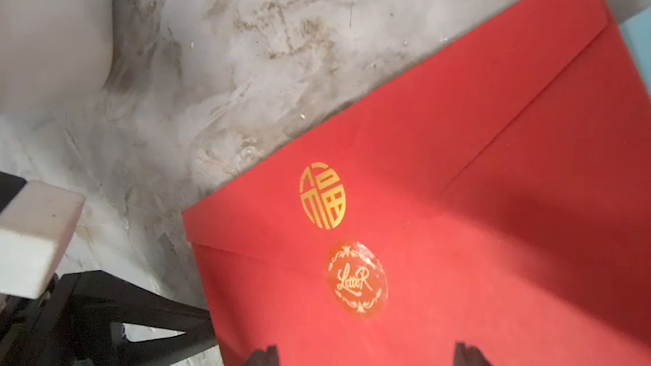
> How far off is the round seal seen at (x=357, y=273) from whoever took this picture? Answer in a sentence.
Along the camera's viewing axis, the round seal seen at (x=357, y=273) is 6.0 inches out.
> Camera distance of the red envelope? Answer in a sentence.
From where the picture was taken, the red envelope is about 4.8 inches away.
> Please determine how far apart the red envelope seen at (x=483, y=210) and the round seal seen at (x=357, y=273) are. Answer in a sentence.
The vector from the red envelope seen at (x=483, y=210) to the round seal seen at (x=357, y=273) has a length of 2.3 inches.
